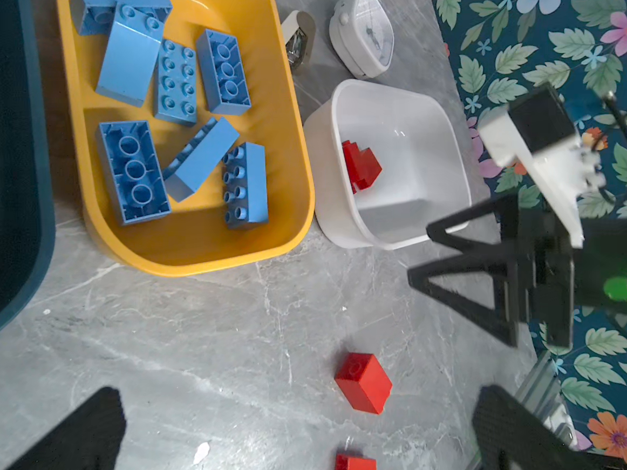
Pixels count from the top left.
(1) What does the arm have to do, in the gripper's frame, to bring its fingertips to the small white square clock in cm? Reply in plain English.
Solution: Roughly 6.3cm right, 5.9cm up and 42.2cm forward.
